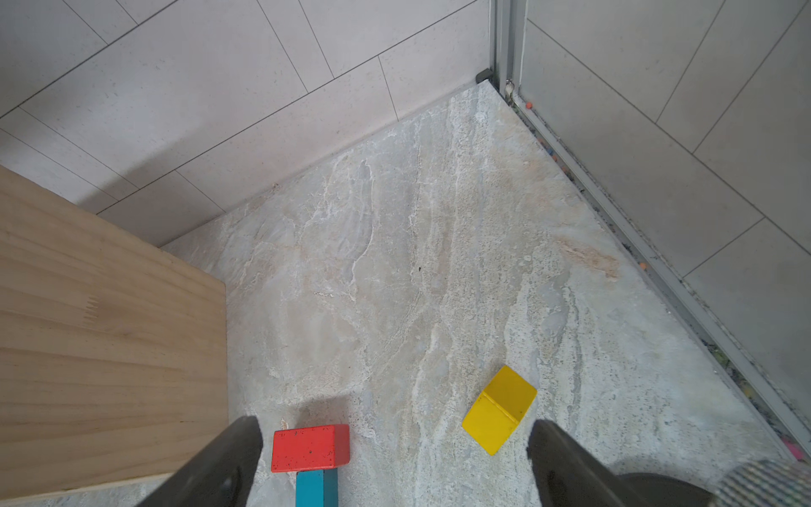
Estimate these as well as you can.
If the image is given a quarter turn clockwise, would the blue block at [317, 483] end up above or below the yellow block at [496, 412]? above
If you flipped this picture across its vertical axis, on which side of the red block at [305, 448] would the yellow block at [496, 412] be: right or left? left
